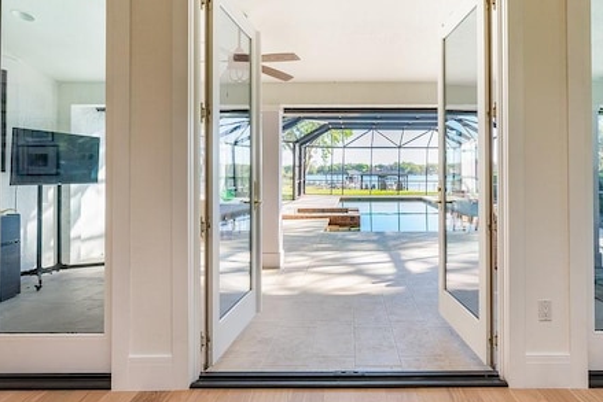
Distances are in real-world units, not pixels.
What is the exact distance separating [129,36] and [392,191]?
17.2 meters

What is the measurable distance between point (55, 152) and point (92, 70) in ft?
1.93

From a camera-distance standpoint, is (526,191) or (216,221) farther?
(216,221)

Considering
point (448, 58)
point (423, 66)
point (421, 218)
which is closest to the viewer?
point (448, 58)

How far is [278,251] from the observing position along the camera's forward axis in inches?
219

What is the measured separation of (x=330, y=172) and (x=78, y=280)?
16.7 metres

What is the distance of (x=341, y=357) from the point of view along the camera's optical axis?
2.78 metres

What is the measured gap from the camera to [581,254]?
7.22 ft

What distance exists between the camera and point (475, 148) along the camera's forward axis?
8.90 ft

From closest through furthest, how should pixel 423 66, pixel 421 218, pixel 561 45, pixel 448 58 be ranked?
pixel 561 45, pixel 448 58, pixel 423 66, pixel 421 218

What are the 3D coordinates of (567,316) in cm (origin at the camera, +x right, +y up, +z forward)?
(148, -64, 224)

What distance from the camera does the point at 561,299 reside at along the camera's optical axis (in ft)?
7.35

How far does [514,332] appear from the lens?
2.27 meters

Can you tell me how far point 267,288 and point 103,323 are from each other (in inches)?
83.3

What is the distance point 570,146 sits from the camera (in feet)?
7.13

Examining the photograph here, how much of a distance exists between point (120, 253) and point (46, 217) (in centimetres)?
95

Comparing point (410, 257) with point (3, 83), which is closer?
point (3, 83)

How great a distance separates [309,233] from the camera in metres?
8.50

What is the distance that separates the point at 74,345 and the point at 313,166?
16.8m

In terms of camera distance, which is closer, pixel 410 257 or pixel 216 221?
pixel 216 221

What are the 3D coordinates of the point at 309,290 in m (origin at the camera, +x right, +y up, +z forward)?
(0.11, -0.92, 4.49)

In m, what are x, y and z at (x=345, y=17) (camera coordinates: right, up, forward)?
(0.42, 1.72, 3.81)

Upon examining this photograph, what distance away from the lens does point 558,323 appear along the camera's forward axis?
2249 millimetres
